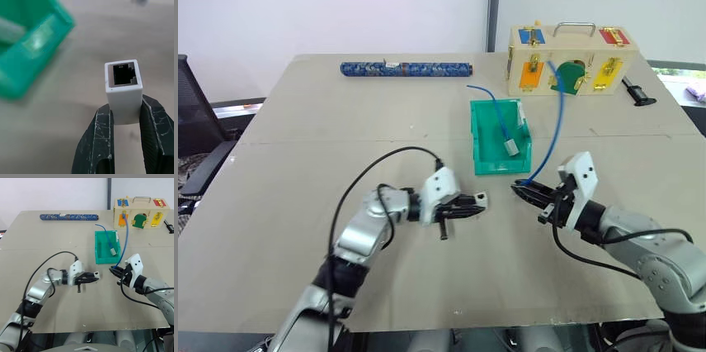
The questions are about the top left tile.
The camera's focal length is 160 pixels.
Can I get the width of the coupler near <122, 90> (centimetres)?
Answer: 1.7 cm
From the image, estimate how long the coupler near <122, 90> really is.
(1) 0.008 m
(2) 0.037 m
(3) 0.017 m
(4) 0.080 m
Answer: 2
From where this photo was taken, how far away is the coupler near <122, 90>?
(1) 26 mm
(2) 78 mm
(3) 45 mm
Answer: 2
